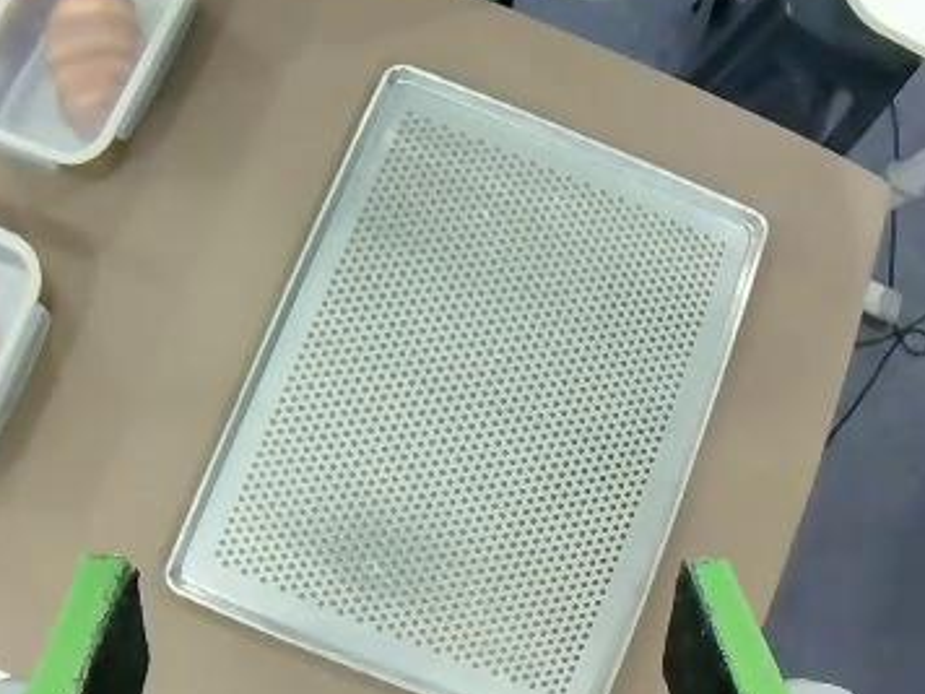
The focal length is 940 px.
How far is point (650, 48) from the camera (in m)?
1.68
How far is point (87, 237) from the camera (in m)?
0.65
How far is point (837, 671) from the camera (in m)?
1.47
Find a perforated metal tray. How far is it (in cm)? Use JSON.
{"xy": [443, 489], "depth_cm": 62.9}
